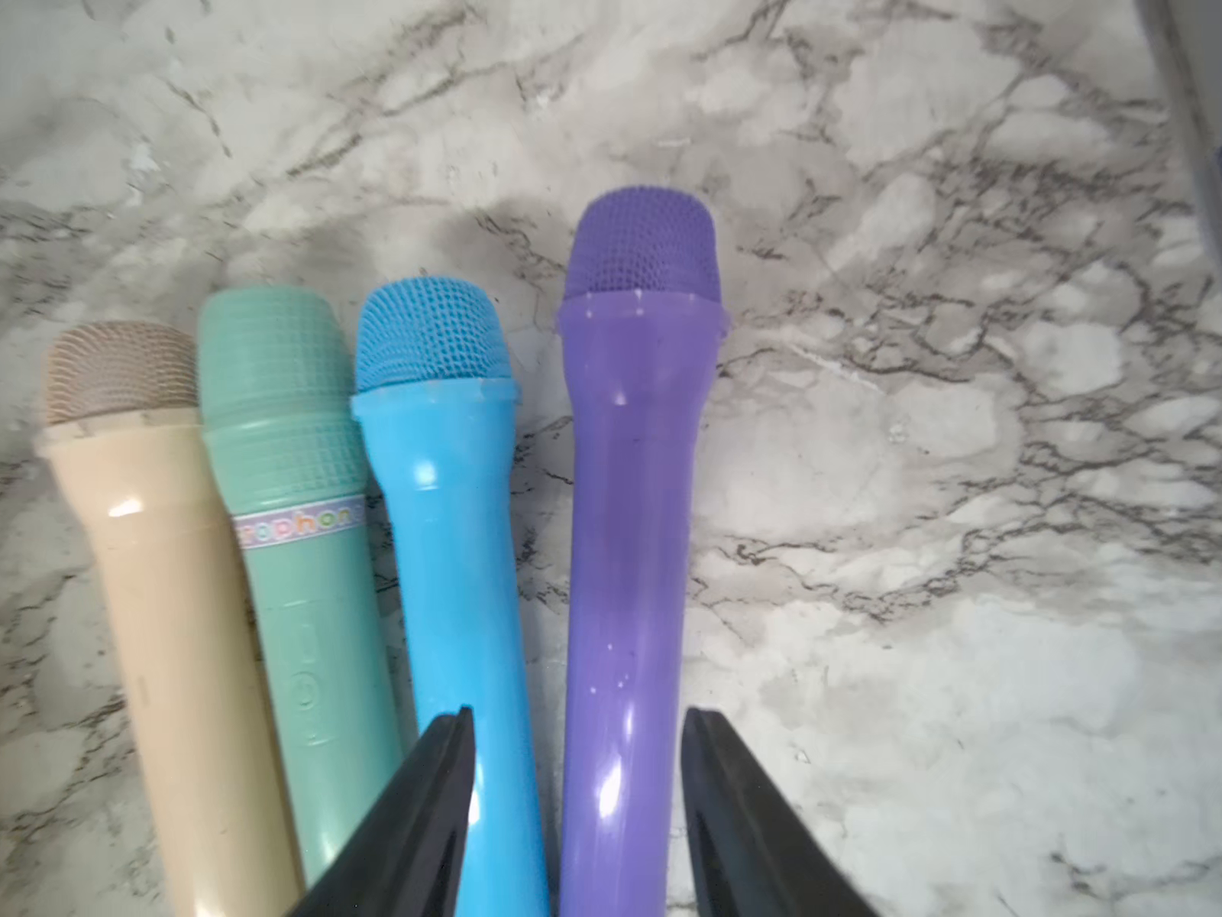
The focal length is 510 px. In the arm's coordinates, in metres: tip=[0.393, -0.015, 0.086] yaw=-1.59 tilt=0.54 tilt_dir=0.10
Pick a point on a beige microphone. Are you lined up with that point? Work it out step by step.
Beige microphone: at (119, 444)
Where the gripper would land: (578, 663)
Offset right in the picture ≈ -0.129 m
Offset up in the picture ≈ 0.056 m
Picture right, in the arm's axes = (cos(yaw), sin(yaw)) = (cos(-1.59), sin(-1.59)) = (-0.019, -1.000)
Picture up, in the arm's axes = (-sin(yaw), cos(yaw)) = (1.000, -0.019)
Move = offset right × picture right + offset up × picture up = -0.129 × (-0.019, -1.000) + 0.056 × (1.000, -0.019) = (0.058, 0.128) m
New position = tip + move = (0.393, -0.015) + (0.058, 0.128) = (0.451, 0.113) m
Length of the move = √(0.058² + 0.128²) = 0.141 m
Lined up (within 0.02 m)? 0.141 ≥ 0.02, so no
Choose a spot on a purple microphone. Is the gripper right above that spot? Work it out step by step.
Purple microphone: at (644, 319)
Where the gripper would land: (578, 663)
Offset right in the picture ≈ 0.017 m
Offset up in the picture ≈ 0.085 m
Picture right, in the arm's axes = (cos(yaw), sin(yaw)) = (cos(-1.59), sin(-1.59)) = (-0.019, -1.000)
Picture up, in the arm's axes = (-sin(yaw), cos(yaw)) = (1.000, -0.019)
Move = offset right × picture right + offset up × picture up = 0.017 × (-0.019, -1.000) + 0.085 × (1.000, -0.019) = (0.085, -0.019) m
New position = tip + move = (0.393, -0.015) + (0.085, -0.019) = (0.478, -0.034) m
Length of the move = √(0.085² + (-0.019)²) = 0.087 m
Lined up (within 0.02 m)? 0.087 ≥ 0.02, so no
